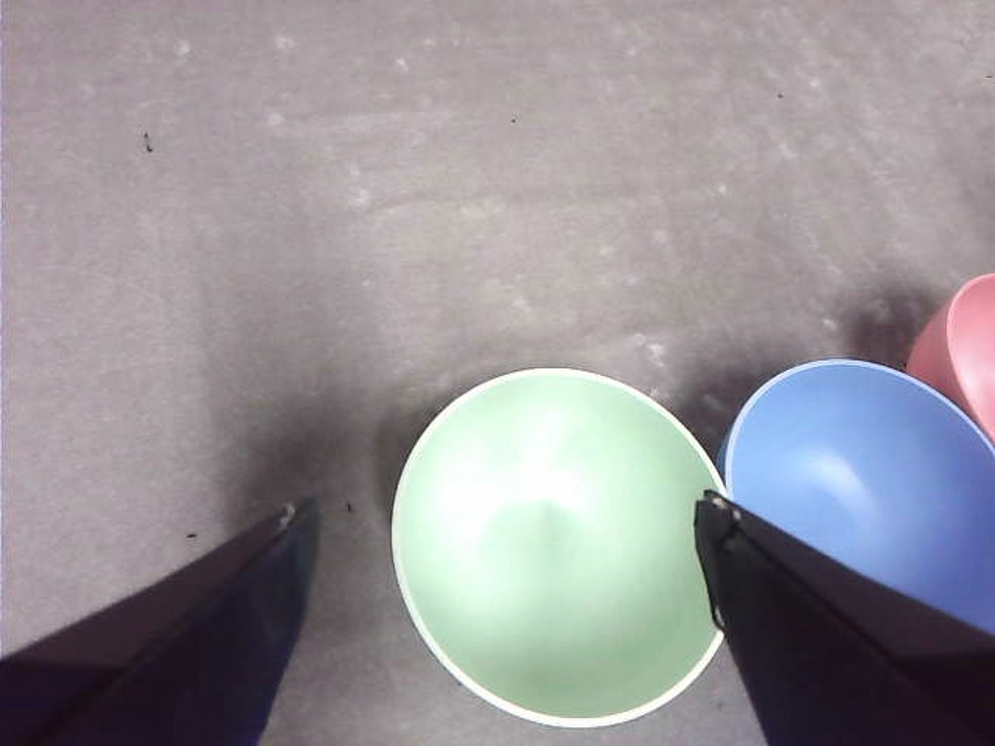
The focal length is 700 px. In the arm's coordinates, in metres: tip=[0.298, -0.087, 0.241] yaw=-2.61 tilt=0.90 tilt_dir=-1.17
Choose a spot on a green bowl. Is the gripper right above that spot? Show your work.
Green bowl: at (551, 578)
Going straight down, the gripper lands at: (442, 655)
Gap right in the picture ≈ 0.057 m
Gap up in the picture ≈ 0.048 m
Picture right, in the arm's axes = (cos(yaw), sin(yaw)) = (cos(-2.61), sin(-2.61)) = (-0.862, -0.507)
Picture up, in the arm's axes = (-sin(yaw), cos(yaw)) = (0.507, -0.862)
Move = gap right × picture right + gap up × picture up = 0.057 × (-0.862, -0.507) + 0.048 × (0.507, -0.862) = (-0.025, -0.070) m
New position = tip + move = (0.298, -0.087) + (-0.025, -0.070) = (0.273, -0.157) m
Distance to move = √((-0.025)² + (-0.070)²) = 0.074 m
Lined up (within 0.02 m)? 0.074 ≥ 0.02, so no
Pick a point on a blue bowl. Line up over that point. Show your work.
Blue bowl: at (848, 454)
Going straight down, the gripper lands at: (442, 655)
Gap right in the picture ≈ 0.227 m
Gap up in the picture ≈ 0.119 m
Picture right, in the arm's axes = (cos(yaw), sin(yaw)) = (cos(-2.61), sin(-2.61)) = (-0.862, -0.507)
Picture up, in the arm's axes = (-sin(yaw), cos(yaw)) = (0.507, -0.862)
Move = gap right × picture right + gap up × picture up = 0.227 × (-0.862, -0.507) + 0.119 × (0.507, -0.862) = (-0.135, -0.218) m
New position = tip + move = (0.298, -0.087) + (-0.135, -0.218) = (0.163, -0.305) m
Distance to move = √((-0.135)² + (-0.218)²) = 0.256 m
Lined up to begin with (within 0.02 m)? 0.256 ≥ 0.02, so no
